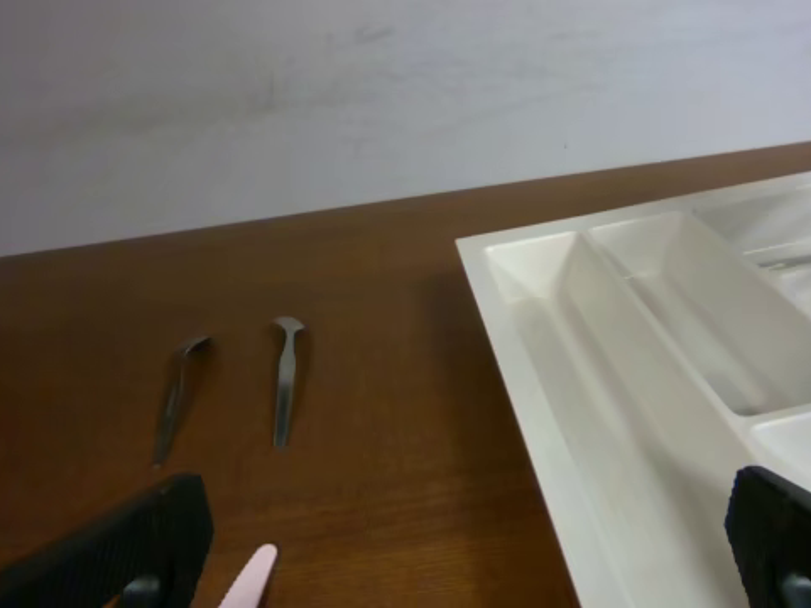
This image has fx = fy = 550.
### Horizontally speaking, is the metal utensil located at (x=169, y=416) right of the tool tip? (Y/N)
N

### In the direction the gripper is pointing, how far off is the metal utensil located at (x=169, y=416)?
I'd say 21.8 centimeters.

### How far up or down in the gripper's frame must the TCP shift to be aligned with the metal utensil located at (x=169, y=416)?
Move 15.1 centimeters down.

